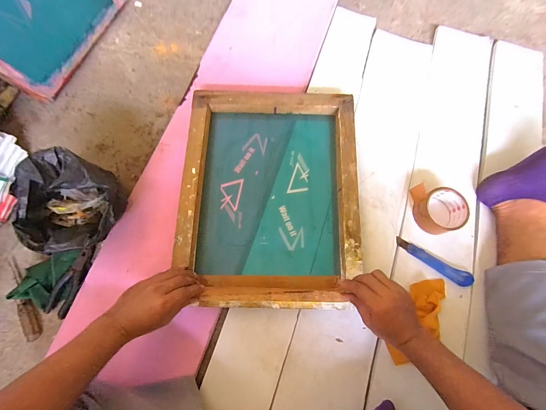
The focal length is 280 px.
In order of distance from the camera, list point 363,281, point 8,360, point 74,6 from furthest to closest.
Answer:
point 74,6, point 8,360, point 363,281

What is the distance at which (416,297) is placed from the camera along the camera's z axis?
53.8 cm

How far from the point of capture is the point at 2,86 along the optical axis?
2.064 ft

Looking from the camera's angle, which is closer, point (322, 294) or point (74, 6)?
point (322, 294)

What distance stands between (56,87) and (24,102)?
86 mm

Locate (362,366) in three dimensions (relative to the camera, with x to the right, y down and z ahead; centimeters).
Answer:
(16.8, 30.2, 51.5)

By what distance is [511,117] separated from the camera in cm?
64.4

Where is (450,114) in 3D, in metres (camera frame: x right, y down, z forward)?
(0.429, -0.219, 0.666)

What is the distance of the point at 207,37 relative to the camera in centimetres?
72.2

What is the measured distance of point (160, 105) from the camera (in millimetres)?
682

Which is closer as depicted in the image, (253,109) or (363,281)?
(363,281)

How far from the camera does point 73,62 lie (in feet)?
2.20

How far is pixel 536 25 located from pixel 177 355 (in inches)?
46.71

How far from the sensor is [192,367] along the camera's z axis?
20.20 inches

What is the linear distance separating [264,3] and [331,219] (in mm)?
595

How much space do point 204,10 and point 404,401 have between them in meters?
1.00

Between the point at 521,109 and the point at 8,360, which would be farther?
the point at 521,109

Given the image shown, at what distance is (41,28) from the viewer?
1.989 feet

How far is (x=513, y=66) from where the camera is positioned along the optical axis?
2.241 feet

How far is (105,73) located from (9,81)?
19.0cm

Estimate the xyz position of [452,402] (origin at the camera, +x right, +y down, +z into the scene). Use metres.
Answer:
(0.244, 0.269, 0.375)

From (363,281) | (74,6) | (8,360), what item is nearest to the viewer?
(363,281)

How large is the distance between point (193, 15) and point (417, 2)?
60.8cm
